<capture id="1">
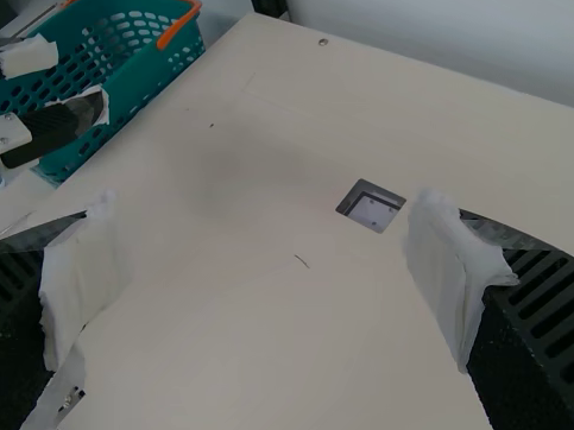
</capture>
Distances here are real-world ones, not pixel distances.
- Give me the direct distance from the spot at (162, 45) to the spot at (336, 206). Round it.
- 37 centimetres
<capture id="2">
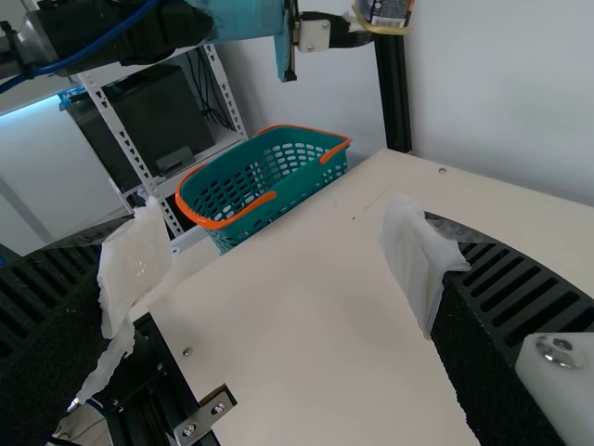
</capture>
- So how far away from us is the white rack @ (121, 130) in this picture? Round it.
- 111 centimetres
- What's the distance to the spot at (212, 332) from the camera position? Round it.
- 56 centimetres
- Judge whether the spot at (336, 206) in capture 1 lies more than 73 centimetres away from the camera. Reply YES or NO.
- NO
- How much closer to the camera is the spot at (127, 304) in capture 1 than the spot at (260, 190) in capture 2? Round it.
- 45 centimetres
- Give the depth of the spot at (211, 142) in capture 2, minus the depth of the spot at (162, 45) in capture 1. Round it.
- 65 centimetres
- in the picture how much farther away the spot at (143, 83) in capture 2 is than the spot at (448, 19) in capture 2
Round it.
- 53 centimetres
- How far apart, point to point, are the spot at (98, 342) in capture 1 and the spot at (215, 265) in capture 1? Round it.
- 15 centimetres
